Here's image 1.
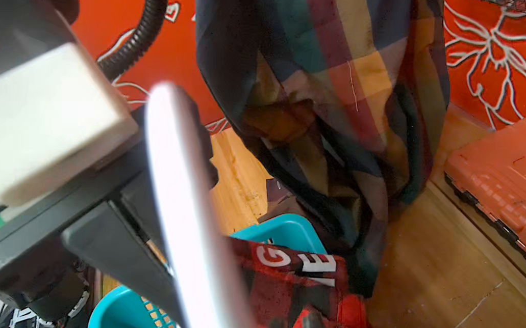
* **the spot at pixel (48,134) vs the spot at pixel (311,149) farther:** the spot at pixel (311,149)
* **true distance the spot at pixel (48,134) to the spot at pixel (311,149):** 37.0 cm
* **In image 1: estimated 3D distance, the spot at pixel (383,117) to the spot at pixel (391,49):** 8.1 cm
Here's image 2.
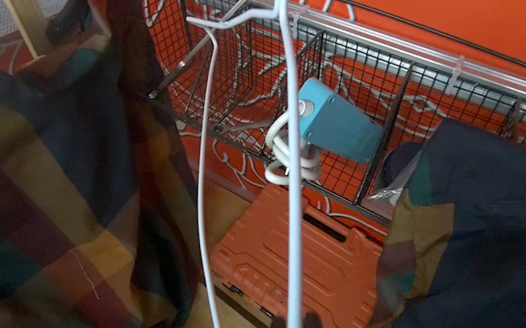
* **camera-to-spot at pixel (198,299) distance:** 59.3 cm
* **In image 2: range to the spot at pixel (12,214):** 33.3 cm
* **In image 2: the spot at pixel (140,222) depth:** 48.8 cm
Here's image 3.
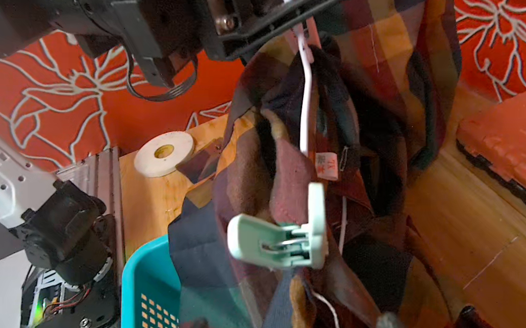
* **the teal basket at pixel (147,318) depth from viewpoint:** 38.9 cm
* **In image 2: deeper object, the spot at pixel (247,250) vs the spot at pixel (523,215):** the spot at pixel (247,250)
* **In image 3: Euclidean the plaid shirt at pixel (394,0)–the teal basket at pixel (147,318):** 44.3 cm
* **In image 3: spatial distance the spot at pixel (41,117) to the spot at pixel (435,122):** 73.9 cm
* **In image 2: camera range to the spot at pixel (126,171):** 41.2 cm
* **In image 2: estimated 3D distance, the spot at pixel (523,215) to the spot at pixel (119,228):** 37.3 cm
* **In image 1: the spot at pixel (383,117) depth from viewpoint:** 40.3 cm
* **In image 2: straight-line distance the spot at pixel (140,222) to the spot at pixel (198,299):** 18.2 cm
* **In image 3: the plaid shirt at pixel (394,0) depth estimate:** 40.0 cm
